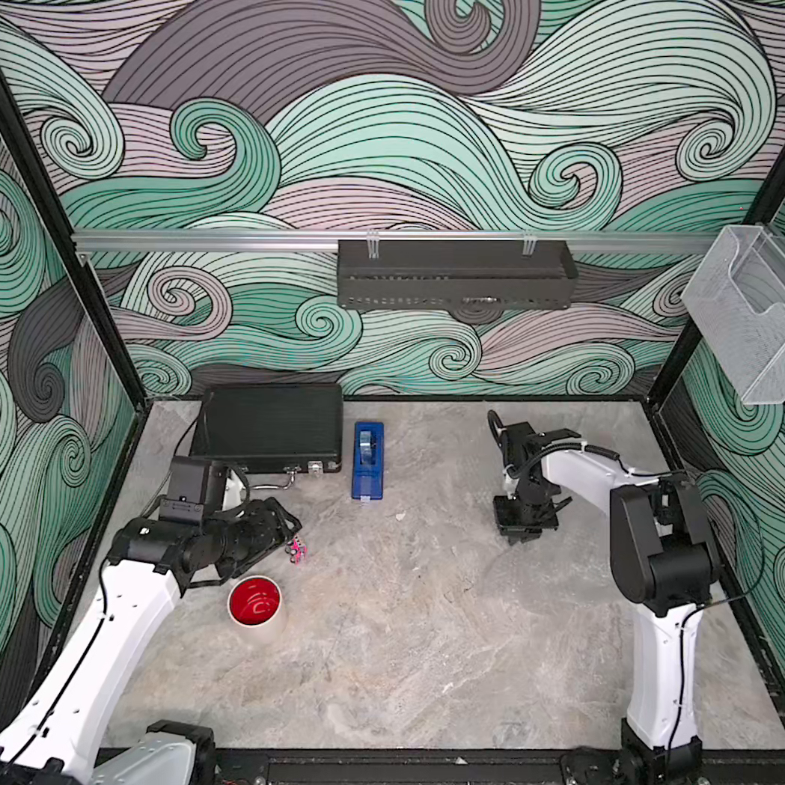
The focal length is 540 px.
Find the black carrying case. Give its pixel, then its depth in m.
(232, 432), 1.101 m
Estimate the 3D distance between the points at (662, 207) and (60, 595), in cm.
126.1
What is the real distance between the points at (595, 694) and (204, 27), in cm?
112.2
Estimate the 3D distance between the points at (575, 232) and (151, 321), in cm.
84.7
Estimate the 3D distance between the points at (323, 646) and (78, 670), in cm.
48.7
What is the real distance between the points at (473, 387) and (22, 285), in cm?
89.0
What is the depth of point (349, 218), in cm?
97.3
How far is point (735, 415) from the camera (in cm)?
101.8
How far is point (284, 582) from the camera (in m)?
0.95
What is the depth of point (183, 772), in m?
0.62
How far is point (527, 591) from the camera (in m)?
0.94
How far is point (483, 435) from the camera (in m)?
1.17
